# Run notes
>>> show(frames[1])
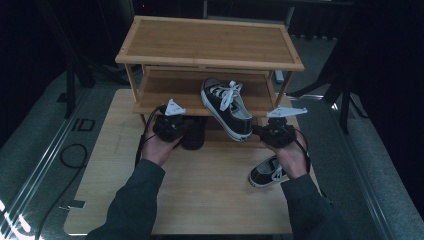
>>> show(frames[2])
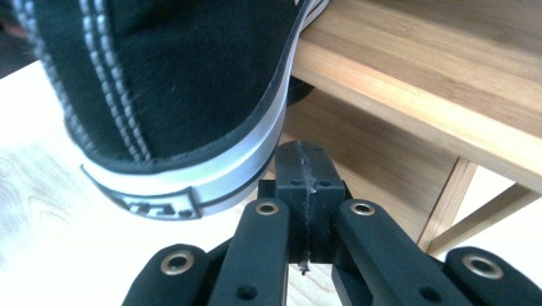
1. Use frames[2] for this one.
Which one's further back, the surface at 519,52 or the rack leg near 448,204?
The rack leg near 448,204
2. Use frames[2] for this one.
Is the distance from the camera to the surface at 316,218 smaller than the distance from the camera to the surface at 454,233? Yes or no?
Yes
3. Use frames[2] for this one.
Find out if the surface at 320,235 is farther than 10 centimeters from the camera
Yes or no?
No
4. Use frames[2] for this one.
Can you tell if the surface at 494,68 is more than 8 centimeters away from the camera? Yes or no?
Yes
